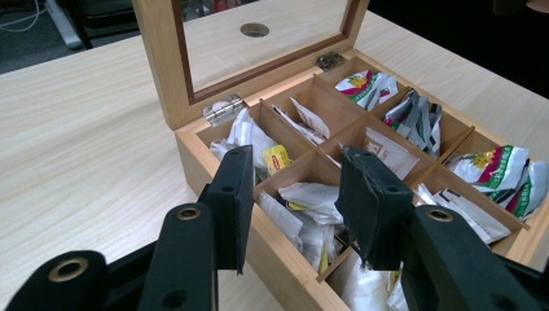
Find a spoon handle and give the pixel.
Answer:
No spoon handle in view, so I can't say.
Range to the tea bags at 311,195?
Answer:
around 20.1 cm
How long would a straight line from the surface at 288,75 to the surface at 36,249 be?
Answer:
around 26.1 cm
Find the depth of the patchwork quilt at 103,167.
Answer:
I can't spot any patchwork quilt.
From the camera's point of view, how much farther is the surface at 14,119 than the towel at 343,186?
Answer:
I can't find the towel in this picture.
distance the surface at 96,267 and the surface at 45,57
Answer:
around 177.5 cm
